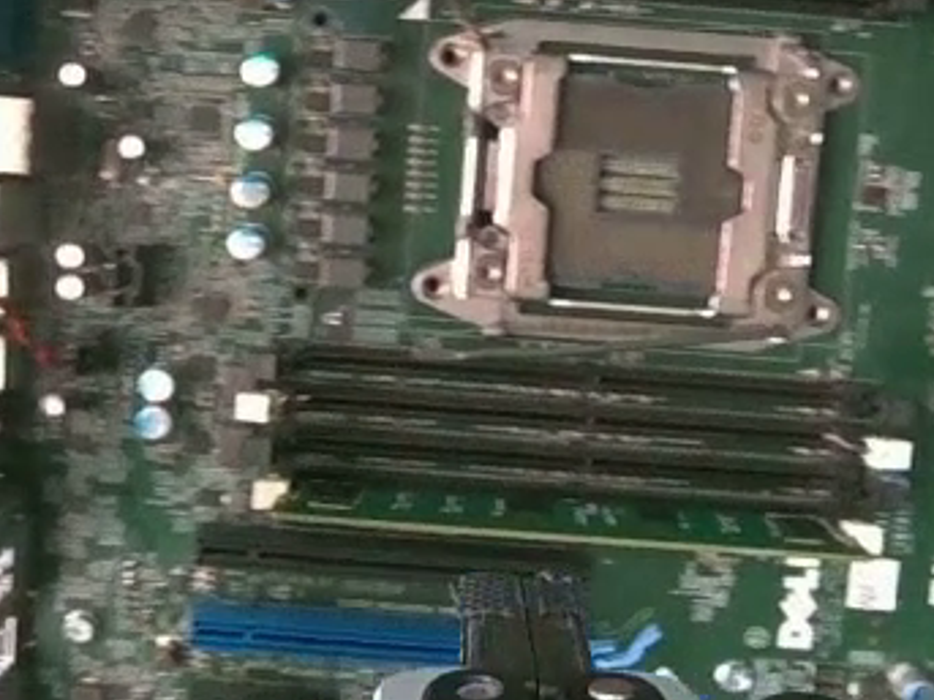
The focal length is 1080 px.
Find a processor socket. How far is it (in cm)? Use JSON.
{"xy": [638, 186], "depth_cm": 25.9}
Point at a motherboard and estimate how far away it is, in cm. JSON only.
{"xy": [559, 186], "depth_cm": 25.8}
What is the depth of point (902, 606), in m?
0.268
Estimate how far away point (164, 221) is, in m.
0.263
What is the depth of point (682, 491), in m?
0.263
